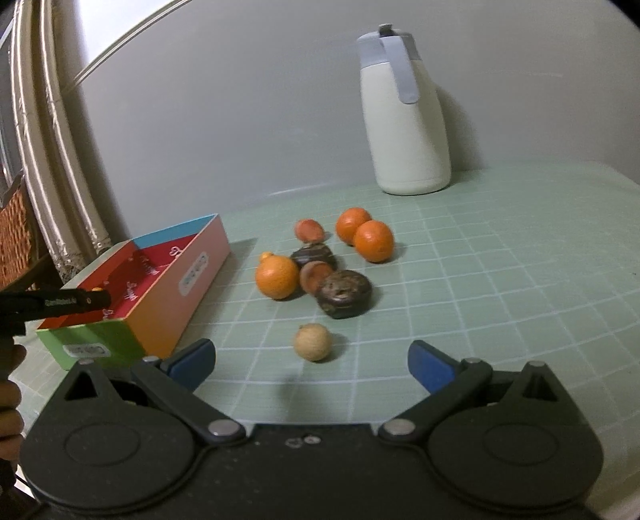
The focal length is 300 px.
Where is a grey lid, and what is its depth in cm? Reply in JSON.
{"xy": [372, 51], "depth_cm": 34.1}
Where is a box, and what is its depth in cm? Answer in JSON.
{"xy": [145, 306], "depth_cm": 21.0}
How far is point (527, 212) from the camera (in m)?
0.29
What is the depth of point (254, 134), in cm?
55.7
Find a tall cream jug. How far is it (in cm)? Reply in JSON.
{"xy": [410, 121], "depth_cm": 36.7}
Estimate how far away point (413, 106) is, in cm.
35.3
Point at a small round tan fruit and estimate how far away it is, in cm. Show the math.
Pixel: (312, 342)
Edges: (293, 342), (331, 342)
Apparent span = 331 − 293 = 38 px
Actual span ≈ 2.4 cm
Depth = focal length × actual span ÷ apparent span = 300 × 2.4 ÷ 38 = 18.9 cm
